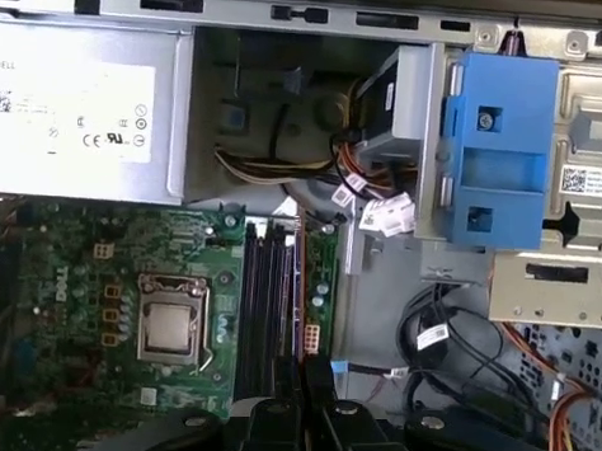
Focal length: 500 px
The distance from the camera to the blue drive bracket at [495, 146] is 220 millimeters.
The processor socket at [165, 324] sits 365 millimeters from the camera.
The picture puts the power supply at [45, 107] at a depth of 216 millimeters.
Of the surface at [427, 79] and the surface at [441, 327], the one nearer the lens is the surface at [427, 79].
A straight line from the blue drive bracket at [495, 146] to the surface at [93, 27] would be 183 millimeters long.
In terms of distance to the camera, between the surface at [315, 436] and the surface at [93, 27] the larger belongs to the surface at [93, 27].
